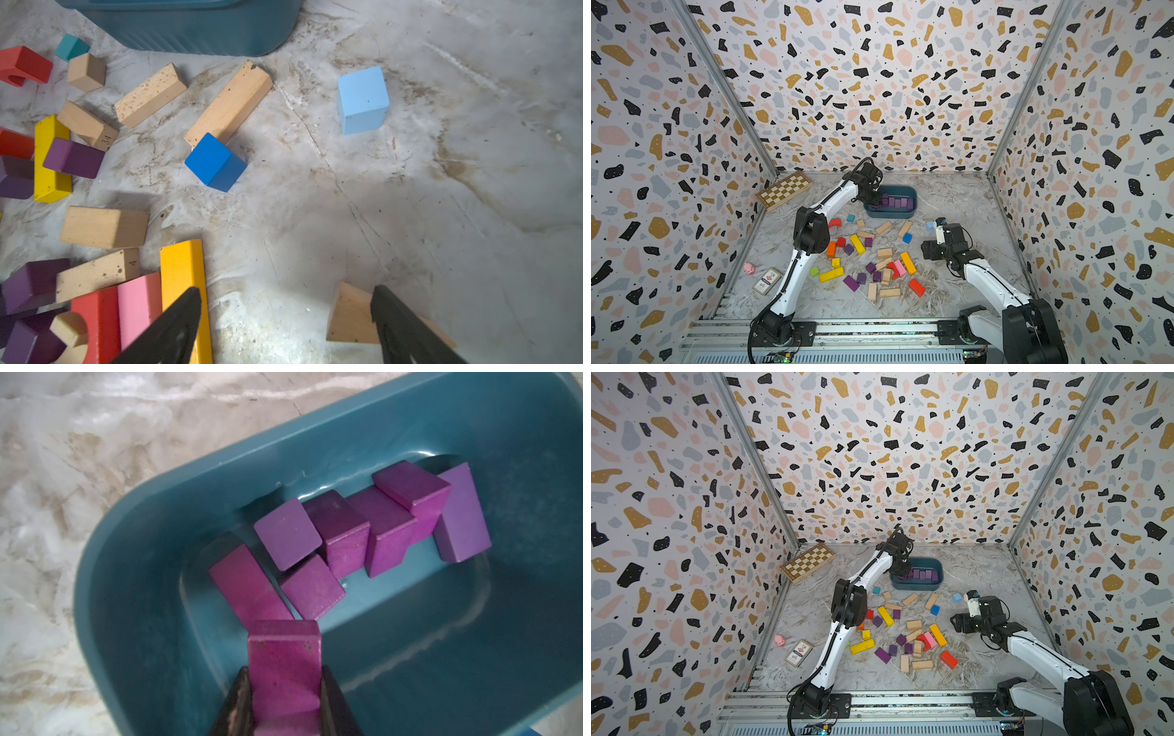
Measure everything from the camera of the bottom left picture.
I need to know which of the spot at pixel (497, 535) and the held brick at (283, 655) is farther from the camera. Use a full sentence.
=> Looking at the spot at pixel (497, 535) and the held brick at (283, 655), the one further back is the spot at pixel (497, 535).
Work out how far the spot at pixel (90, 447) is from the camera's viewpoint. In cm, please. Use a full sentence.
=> The distance from the camera to the spot at pixel (90, 447) is 12 cm.
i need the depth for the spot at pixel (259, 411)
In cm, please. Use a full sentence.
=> The camera sees the spot at pixel (259, 411) at a depth of 14 cm.
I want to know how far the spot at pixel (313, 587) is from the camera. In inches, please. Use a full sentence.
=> Seen from the camera, the spot at pixel (313, 587) lies at a depth of 5 in.
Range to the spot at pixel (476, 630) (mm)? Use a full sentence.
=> The spot at pixel (476, 630) is at a depth of 148 mm.
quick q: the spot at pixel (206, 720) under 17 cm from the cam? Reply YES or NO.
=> YES
